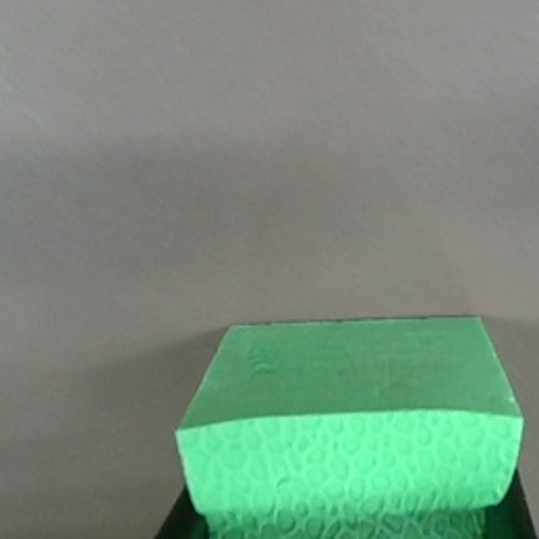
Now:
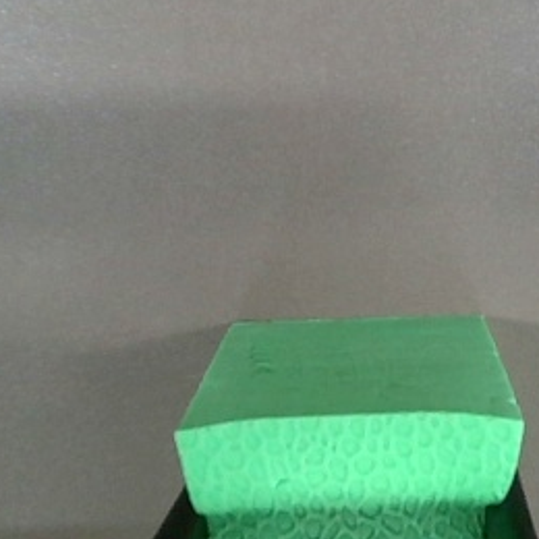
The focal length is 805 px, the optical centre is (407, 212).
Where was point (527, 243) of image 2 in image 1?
out of view
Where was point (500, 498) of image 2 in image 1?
on the gripper
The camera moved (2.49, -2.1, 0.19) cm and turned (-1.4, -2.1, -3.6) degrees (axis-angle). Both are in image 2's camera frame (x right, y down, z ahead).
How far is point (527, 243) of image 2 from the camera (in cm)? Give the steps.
Same point in image 1: out of view, so can't triangulate
Depth ~ 18.9 cm
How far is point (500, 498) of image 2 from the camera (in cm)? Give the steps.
Same point in image 1: it moves with the camera, so can't triangulate
Depth ~ 13.9 cm
